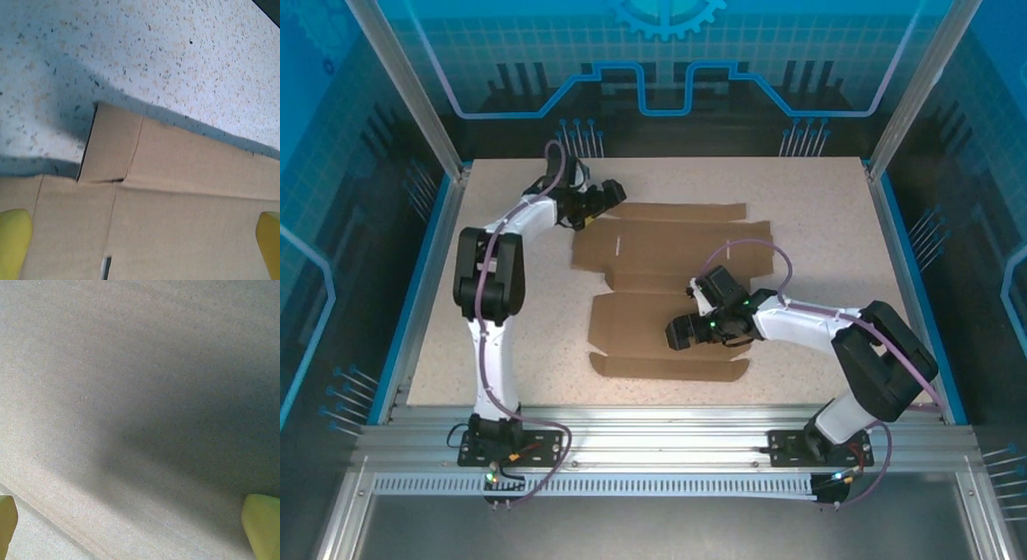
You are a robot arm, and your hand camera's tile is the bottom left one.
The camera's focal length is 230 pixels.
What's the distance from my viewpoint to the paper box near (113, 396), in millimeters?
That's 111 millimeters.
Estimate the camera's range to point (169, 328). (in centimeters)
About 10.0 centimeters.
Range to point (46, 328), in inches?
Estimated at 4.7 inches.
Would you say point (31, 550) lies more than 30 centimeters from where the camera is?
No.
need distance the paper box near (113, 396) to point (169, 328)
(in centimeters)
Around 4.0 centimeters.
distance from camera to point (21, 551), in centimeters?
14.1 centimeters.
